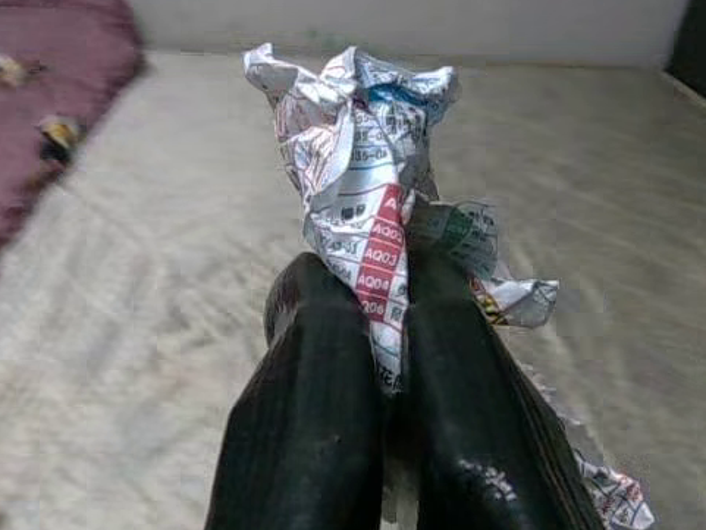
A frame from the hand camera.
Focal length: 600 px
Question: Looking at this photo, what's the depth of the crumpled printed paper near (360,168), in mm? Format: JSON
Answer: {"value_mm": 88}

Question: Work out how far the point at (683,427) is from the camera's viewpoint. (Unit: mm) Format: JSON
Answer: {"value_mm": 587}

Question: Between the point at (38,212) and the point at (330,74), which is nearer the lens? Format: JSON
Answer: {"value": "point at (330,74)"}

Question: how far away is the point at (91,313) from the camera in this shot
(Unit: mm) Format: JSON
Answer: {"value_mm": 650}

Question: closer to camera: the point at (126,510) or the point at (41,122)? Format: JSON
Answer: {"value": "point at (126,510)"}

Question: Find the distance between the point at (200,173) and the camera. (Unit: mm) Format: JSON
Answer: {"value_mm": 909}

